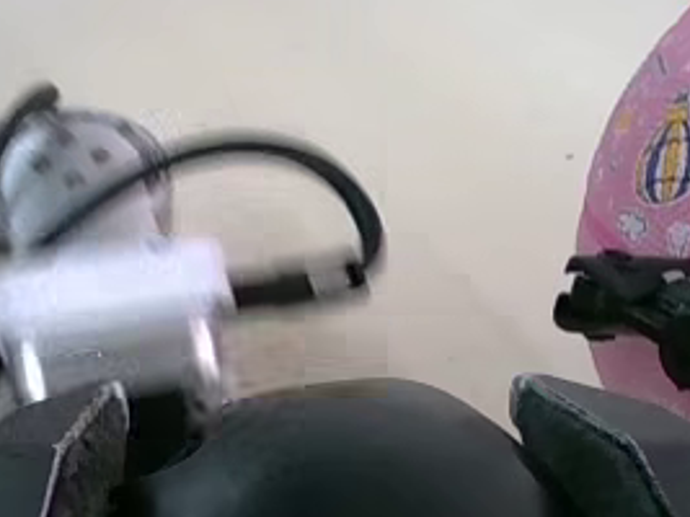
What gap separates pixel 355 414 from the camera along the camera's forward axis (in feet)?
0.28

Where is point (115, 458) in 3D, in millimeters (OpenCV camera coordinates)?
(-21, 18, 89)

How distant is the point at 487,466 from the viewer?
0.08m

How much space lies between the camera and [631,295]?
0.694 ft

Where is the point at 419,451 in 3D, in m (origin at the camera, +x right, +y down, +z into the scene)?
(0.006, 0.015, 0.081)

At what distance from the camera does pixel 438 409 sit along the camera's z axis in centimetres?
8.7

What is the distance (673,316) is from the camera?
0.20 metres

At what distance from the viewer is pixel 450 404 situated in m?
0.09

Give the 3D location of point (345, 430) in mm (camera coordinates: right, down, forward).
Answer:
(0, 14, 82)

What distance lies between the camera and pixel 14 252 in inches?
10.63

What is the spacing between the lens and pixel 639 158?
0.826 feet

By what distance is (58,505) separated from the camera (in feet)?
0.23
